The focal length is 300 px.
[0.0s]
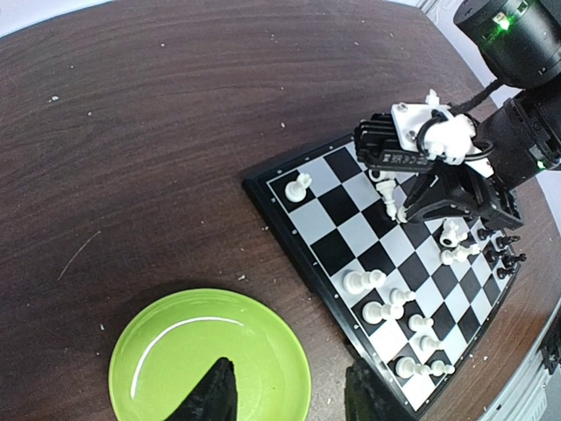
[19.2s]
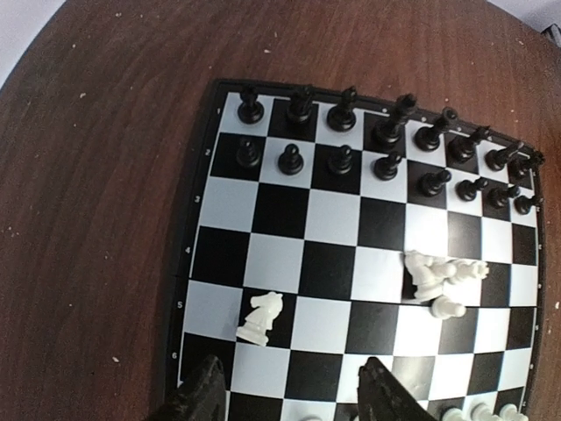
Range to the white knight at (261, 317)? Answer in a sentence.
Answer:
The z-distance from the camera to the white knight at (261, 317) is 15.2 cm.
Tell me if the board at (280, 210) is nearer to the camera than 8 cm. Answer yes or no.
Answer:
no
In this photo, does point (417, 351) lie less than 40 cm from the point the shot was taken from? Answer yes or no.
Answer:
yes
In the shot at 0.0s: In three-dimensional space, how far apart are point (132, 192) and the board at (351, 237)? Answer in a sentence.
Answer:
In the real scene, point (132, 192) and the board at (351, 237) are separated by 19.4 cm, point to point.
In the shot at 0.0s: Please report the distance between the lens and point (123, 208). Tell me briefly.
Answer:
Point (123, 208) is at a depth of 22.1 cm.
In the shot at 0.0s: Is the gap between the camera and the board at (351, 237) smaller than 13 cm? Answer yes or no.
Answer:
no
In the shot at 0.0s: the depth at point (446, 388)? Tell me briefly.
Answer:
The distance between the lens and point (446, 388) is 25.5 cm.
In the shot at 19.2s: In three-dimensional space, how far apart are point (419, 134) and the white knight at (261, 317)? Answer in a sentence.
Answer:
A straight line from point (419, 134) to the white knight at (261, 317) would be 15.6 cm long.
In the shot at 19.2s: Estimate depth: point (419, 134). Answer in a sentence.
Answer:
Seen from the camera, point (419, 134) lies at a depth of 18.5 cm.
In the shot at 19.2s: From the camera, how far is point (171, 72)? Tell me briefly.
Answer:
The depth of point (171, 72) is 21.5 cm.
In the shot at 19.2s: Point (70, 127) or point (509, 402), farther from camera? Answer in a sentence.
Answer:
Looking at point (70, 127) and point (509, 402), the one further back is point (70, 127).
